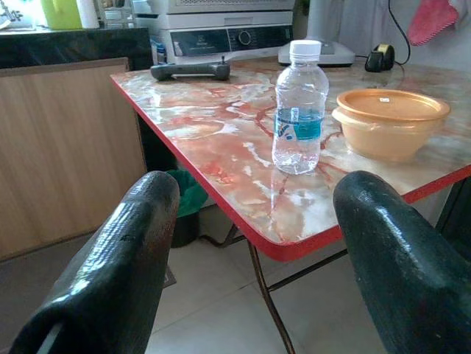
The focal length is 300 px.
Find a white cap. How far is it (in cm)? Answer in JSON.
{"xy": [305, 49], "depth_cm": 28.9}
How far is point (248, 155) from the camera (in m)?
0.390
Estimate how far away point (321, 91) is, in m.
0.305
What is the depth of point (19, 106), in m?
1.014
